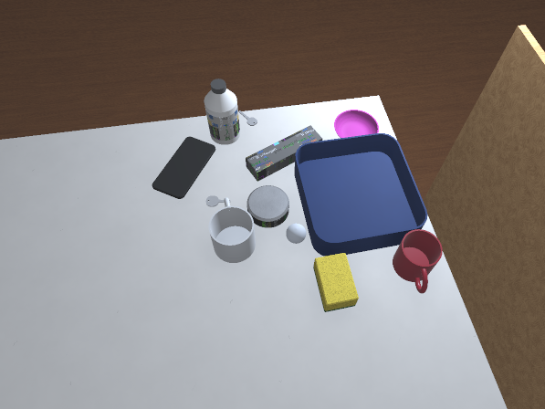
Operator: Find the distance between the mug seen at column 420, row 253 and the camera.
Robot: Maybe 869 millimeters.
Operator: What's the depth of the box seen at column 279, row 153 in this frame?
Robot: Close to 960 millimeters.
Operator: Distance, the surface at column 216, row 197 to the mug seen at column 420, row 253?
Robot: The distance is about 432 millimeters.
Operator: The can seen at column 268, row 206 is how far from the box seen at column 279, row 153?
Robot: I'd say 135 millimeters.
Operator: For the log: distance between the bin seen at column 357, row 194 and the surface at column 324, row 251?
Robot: approx 166 millimeters
